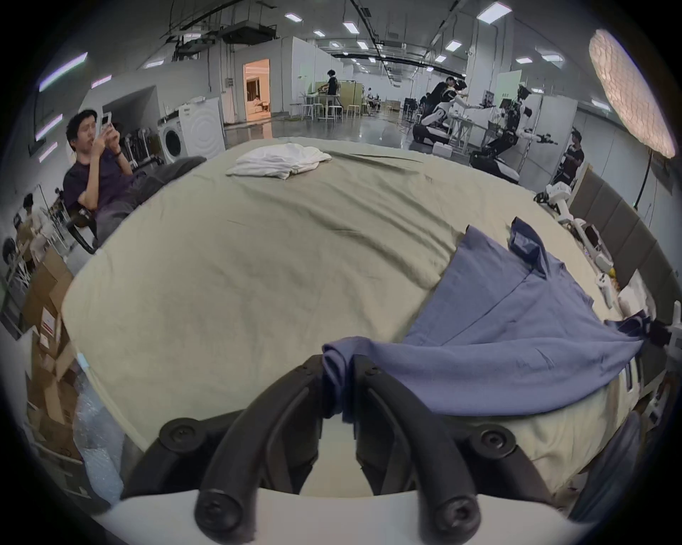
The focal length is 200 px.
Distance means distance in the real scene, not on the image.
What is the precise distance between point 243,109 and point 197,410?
7.526 metres

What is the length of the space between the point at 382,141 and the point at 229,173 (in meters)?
3.110

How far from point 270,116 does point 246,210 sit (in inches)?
269.58

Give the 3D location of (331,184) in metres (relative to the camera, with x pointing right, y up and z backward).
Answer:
(-0.023, 0.211, -0.448)

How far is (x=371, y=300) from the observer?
0.242 m

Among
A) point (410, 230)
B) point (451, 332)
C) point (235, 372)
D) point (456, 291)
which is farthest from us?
point (410, 230)

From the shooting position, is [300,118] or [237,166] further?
[300,118]

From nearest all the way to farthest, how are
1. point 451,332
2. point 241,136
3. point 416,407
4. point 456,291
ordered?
point 416,407, point 451,332, point 456,291, point 241,136

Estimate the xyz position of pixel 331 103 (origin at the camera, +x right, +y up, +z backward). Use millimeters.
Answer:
(-264, 4755, -4323)

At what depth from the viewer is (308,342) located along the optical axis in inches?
8.05

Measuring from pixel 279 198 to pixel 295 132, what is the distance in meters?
3.750

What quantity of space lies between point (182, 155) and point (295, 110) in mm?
4619

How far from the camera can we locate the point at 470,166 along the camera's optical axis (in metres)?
2.070

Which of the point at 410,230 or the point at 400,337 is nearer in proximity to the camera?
the point at 400,337

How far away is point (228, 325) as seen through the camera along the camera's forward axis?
210 mm

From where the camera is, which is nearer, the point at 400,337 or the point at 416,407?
the point at 416,407

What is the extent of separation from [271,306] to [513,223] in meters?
0.584

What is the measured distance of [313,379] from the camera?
0.268 ft

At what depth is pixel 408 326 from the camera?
21.9cm

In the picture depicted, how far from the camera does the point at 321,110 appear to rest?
4227mm

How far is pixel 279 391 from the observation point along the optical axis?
0.070 meters

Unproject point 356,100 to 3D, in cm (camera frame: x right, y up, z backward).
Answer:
(43.3, 508.9, -449.5)

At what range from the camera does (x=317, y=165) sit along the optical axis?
0.525 m
